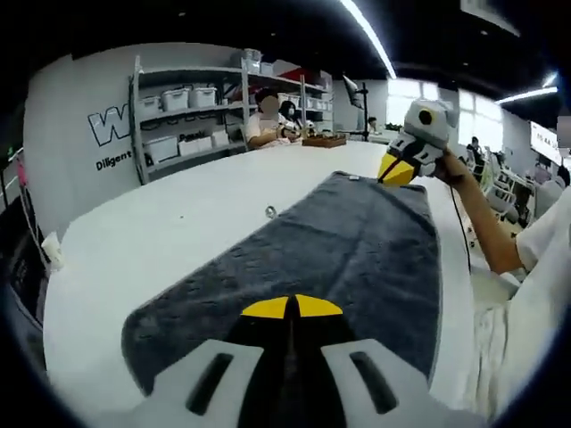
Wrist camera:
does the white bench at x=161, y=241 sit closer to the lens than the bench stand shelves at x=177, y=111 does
Yep.
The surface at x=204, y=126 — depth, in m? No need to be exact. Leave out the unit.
2.5
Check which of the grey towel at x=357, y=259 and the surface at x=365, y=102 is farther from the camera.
surface at x=365, y=102
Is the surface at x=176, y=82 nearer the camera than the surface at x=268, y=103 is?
Nope.
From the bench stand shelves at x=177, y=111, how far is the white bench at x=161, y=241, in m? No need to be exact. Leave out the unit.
2.0
